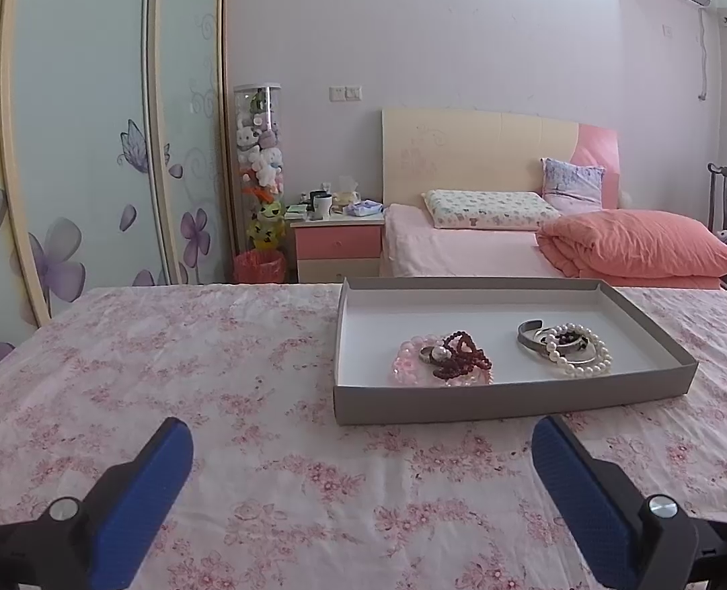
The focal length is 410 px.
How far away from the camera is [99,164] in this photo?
104.6 cm

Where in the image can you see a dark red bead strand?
(456, 357)

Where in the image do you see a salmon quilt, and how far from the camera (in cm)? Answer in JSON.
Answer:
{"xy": [634, 249], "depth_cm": 113.0}

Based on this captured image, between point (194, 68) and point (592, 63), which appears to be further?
point (592, 63)

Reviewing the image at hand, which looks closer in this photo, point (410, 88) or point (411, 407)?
point (411, 407)

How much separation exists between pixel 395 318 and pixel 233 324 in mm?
178

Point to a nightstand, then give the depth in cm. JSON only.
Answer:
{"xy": [338, 246], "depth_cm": 207.4}

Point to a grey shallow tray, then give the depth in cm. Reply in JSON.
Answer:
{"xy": [506, 402], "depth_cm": 28.2}

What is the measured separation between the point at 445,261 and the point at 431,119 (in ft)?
3.417

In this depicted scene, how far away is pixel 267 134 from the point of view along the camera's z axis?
1.992 m

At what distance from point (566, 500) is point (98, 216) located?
4.398ft

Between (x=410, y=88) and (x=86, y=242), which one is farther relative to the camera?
(x=410, y=88)

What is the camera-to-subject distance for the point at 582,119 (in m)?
2.135

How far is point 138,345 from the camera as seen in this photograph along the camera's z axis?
396 millimetres

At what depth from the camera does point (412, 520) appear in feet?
0.694

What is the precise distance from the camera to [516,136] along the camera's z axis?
6.990ft

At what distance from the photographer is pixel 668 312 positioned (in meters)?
0.451

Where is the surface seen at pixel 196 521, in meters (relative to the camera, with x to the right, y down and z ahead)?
(-0.100, 0.134, 0.205)

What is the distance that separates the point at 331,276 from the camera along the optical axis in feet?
7.004

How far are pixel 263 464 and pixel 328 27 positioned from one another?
2.342 m

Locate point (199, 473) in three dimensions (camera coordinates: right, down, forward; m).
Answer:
(-0.109, 0.118, 0.241)
